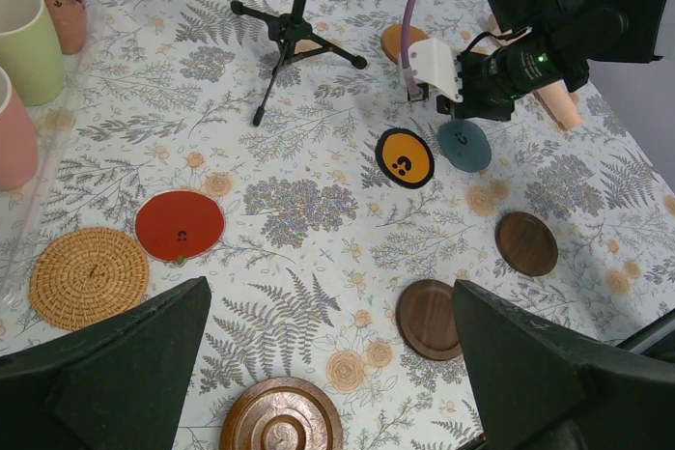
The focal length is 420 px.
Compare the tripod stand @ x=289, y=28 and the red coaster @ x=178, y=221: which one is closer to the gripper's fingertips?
red coaster
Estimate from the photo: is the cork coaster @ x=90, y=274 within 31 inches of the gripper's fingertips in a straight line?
yes
